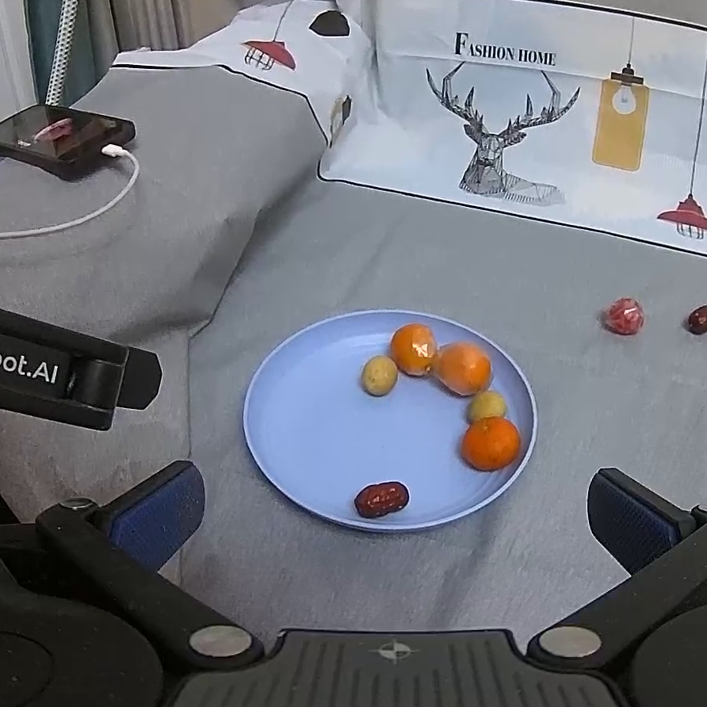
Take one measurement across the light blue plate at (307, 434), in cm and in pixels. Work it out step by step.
Physical size ≈ 20.0 cm
Edge pixels: (242, 421), (537, 421)
Apparent size = 537 - 242 = 295 px
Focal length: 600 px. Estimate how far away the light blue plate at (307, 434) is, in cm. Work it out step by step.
Distance from the camera = focal length · physical size / apparent size = 600 · 20.0 / 295 = 40.7 cm
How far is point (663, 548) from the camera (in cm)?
9.4
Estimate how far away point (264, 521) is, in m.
0.356
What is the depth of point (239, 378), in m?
0.449
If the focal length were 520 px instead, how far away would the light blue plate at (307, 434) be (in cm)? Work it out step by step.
Distance from the camera = focal length · physical size / apparent size = 520 · 20.0 / 295 = 35.3 cm
